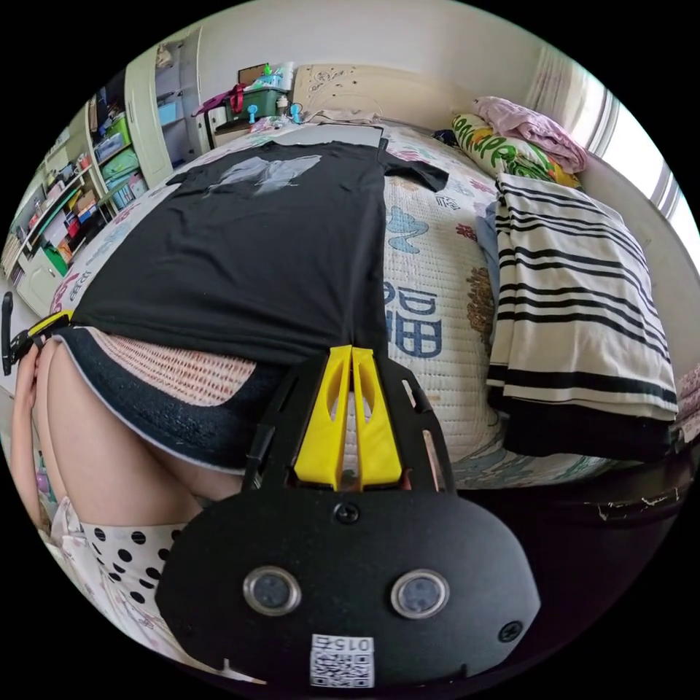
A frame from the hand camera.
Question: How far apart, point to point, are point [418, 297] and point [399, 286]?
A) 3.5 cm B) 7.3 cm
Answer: A)

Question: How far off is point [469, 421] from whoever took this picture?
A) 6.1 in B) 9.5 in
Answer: B)

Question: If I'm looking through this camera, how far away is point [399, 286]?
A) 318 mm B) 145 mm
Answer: A)

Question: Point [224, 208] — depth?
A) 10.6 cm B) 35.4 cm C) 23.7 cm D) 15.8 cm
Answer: B)

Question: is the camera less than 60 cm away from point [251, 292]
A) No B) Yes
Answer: B)

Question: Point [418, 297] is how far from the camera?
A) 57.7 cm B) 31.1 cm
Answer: B)

